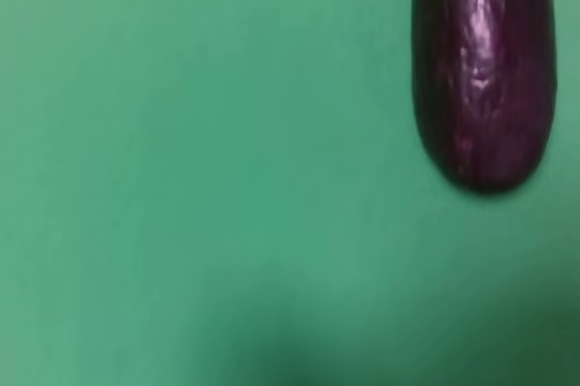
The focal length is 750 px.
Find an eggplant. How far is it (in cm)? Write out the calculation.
Position in the image: (484, 42)
Endpoints: (412, 54), (554, 54)
Span in the image = 554 - 412 = 142 px
Real span ≈ 4.6 cm
Distance = focal length × real span / span in the image = 750 × 4.6 / 142 = 24.3 cm
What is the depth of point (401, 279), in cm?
28.1
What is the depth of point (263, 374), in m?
0.282
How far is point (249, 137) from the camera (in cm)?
26.9
